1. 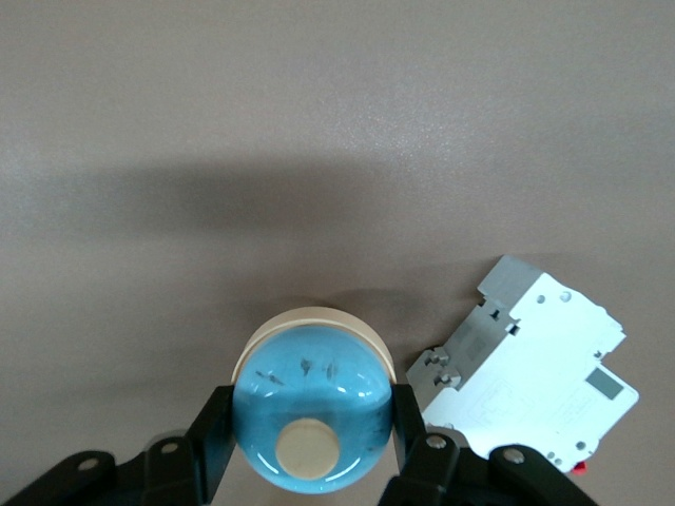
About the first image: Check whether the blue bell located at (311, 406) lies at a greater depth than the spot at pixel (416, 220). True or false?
False
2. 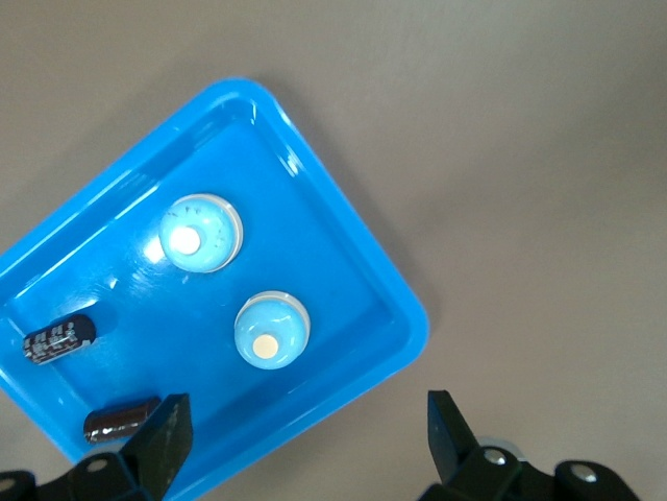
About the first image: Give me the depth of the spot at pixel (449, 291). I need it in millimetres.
Approx. 183mm
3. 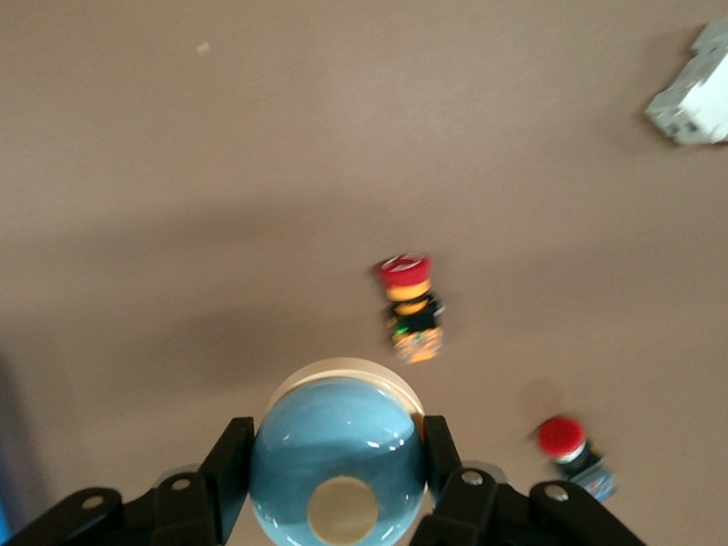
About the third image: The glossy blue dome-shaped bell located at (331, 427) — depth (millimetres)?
Approx. 127mm
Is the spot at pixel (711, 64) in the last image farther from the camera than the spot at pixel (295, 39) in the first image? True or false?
True
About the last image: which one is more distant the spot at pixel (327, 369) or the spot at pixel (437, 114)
The spot at pixel (437, 114)
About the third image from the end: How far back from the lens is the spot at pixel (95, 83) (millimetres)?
Approx. 164mm
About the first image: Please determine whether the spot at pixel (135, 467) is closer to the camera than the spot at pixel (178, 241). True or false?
True
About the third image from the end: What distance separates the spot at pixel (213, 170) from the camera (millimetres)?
Approx. 171mm
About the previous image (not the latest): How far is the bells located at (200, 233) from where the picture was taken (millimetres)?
Approx. 302mm
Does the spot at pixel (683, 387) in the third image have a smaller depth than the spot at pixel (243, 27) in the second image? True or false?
False
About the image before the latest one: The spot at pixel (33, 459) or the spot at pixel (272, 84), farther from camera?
The spot at pixel (33, 459)
